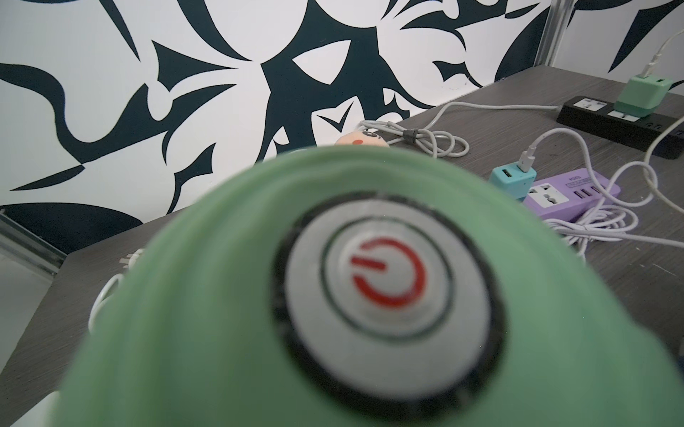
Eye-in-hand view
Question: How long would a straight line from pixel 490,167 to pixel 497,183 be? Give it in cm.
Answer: 14.5 cm

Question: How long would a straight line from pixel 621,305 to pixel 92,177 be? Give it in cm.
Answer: 71.9 cm

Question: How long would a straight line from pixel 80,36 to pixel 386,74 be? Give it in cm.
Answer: 49.3 cm

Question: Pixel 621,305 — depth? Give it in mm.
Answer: 228 mm

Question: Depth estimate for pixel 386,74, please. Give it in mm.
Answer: 531 mm

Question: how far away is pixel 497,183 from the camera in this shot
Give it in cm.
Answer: 27.0 cm

